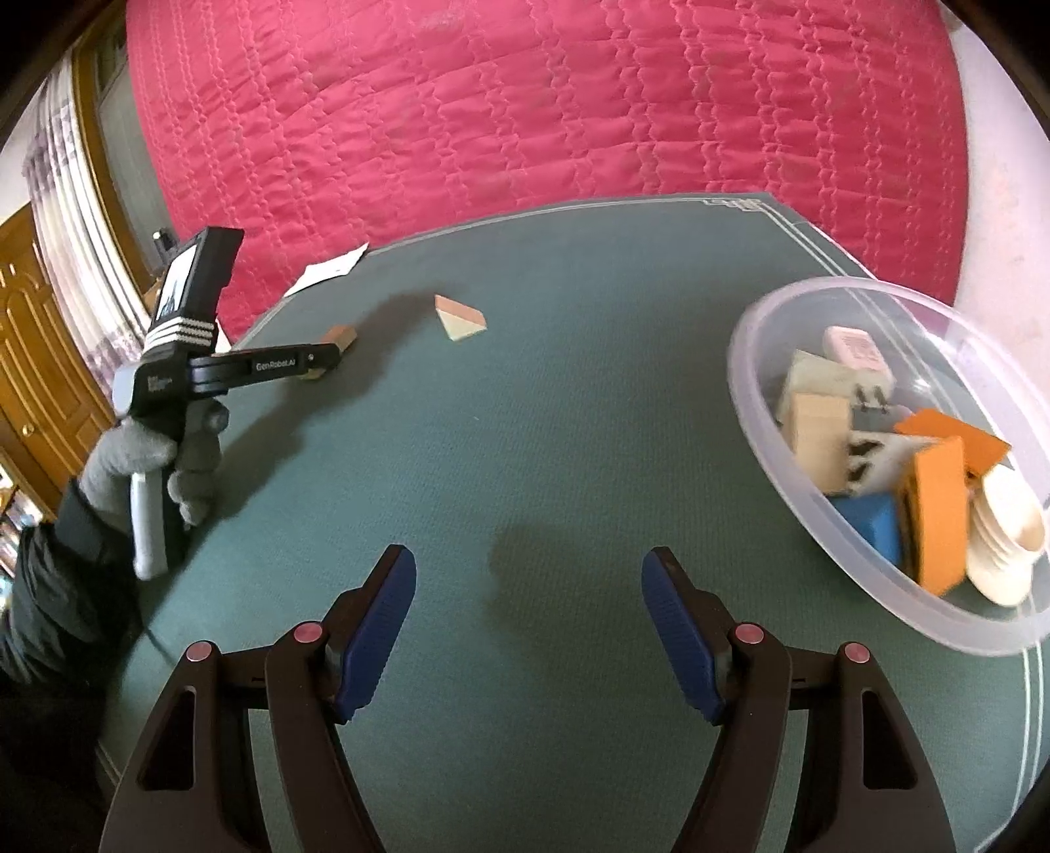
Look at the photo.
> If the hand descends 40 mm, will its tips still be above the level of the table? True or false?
False
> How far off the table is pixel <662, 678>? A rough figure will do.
It's 0 mm up.
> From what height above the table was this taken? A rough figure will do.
The camera is at 136 mm.
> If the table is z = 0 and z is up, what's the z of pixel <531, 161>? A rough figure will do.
It's 70 mm up.
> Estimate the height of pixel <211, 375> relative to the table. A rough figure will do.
Its height is 82 mm.
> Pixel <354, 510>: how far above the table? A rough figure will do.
It's 0 mm up.
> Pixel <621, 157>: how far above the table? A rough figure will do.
It's 56 mm up.
